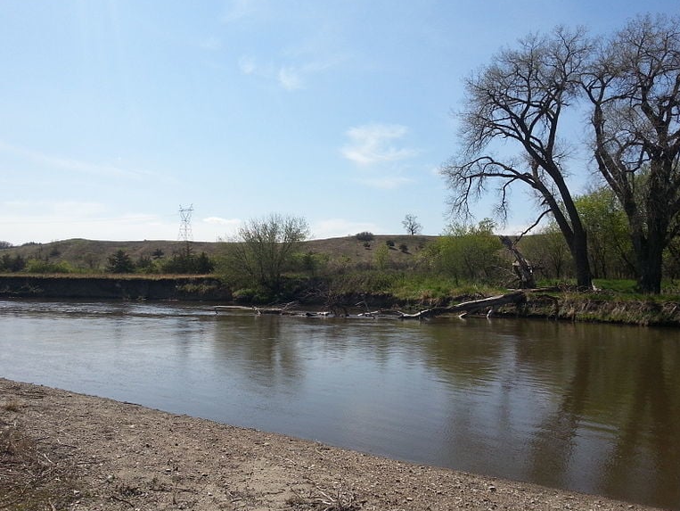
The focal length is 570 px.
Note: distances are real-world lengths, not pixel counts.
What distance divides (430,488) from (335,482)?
3.73 feet

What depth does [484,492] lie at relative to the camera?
22.2 feet

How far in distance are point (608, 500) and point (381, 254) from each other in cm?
4582

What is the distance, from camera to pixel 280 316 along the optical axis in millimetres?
32505

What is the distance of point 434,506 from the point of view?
20.2 feet

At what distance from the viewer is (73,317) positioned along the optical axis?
31.8 metres

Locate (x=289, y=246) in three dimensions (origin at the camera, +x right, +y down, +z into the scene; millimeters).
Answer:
(-3768, -654, 42517)

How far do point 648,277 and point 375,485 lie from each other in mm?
25392

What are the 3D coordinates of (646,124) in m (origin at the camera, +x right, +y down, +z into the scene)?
(13.42, -5.73, 25.04)

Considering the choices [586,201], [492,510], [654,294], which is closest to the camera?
[492,510]

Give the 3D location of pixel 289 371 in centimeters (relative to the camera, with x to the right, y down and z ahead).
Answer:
(-141, 321, 1588)

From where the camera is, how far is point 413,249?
7990 cm

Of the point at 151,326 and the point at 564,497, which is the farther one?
the point at 151,326

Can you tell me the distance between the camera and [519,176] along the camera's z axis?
31.0 meters

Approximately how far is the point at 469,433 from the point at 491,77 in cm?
2402

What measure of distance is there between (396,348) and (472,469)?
1183 cm

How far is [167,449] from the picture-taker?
798cm

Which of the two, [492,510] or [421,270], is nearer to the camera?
[492,510]

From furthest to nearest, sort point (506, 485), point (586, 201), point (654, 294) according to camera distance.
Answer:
point (586, 201) > point (654, 294) > point (506, 485)

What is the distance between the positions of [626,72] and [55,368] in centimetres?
2578

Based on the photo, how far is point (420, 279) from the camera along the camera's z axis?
3910cm

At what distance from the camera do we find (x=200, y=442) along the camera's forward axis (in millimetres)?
8447

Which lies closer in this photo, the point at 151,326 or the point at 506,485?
the point at 506,485
